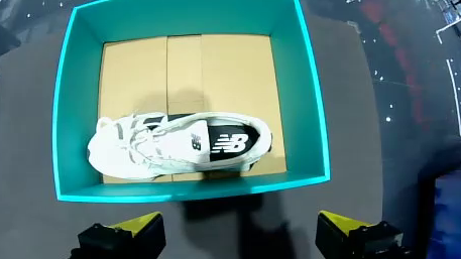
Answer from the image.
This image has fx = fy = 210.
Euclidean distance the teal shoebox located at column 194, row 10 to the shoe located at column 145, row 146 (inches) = 9.3
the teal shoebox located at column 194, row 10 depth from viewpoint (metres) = 0.308
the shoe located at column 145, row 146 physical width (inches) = 3.0
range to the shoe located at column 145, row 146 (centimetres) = 27.1
